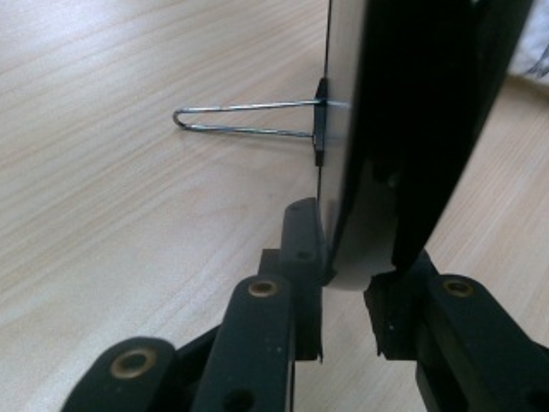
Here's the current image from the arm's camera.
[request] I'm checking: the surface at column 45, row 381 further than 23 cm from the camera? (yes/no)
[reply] No
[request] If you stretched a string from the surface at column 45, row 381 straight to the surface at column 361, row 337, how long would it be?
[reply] 11.8 cm
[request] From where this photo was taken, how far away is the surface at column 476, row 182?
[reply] 20.2 cm
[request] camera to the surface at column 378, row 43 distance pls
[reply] 3.9 cm
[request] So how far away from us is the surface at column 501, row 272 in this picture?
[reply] 17.8 cm
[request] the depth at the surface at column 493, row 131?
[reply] 22.3 cm
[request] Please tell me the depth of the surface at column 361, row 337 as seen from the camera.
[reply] 15.5 cm
